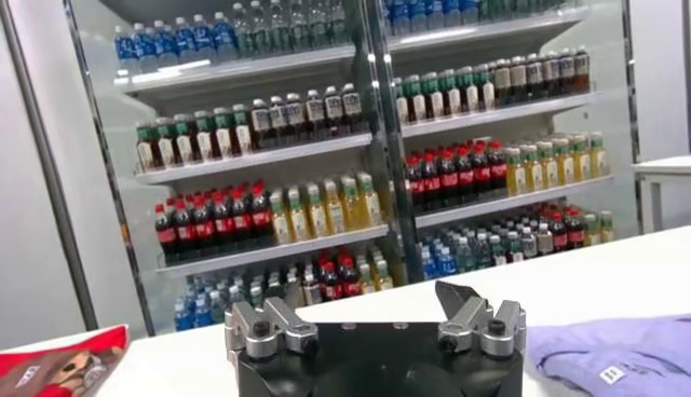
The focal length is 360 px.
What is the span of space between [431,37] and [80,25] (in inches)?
47.76

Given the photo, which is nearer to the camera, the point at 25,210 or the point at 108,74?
the point at 108,74

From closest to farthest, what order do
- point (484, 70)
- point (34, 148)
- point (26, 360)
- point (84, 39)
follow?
point (26, 360) < point (84, 39) < point (484, 70) < point (34, 148)

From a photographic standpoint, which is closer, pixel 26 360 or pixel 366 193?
pixel 26 360

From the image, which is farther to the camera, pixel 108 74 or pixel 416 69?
pixel 416 69

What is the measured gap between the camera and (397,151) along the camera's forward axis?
4.170 ft

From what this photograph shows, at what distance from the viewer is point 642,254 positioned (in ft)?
1.883

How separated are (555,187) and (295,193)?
106.7cm

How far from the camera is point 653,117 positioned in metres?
2.208

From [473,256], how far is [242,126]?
104.1cm

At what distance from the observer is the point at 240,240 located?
132.7 centimetres

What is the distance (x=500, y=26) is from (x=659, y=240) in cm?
110.4

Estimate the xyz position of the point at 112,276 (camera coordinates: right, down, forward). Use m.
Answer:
(-1.197, 0.379, 1.781)

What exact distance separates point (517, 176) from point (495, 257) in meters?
0.344

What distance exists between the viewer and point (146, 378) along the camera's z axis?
458mm

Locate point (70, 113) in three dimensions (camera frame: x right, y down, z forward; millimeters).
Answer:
(-1336, -423, 1684)

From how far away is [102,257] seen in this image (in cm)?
176.5

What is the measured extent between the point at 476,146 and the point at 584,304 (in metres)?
1.071

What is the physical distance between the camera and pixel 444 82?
1401 millimetres

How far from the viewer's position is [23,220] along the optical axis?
5.489 feet

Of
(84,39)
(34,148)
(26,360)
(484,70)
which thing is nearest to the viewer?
(26,360)

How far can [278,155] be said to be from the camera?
1.293m

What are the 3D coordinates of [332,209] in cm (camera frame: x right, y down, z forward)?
(-6.4, 3.0, 136.0)
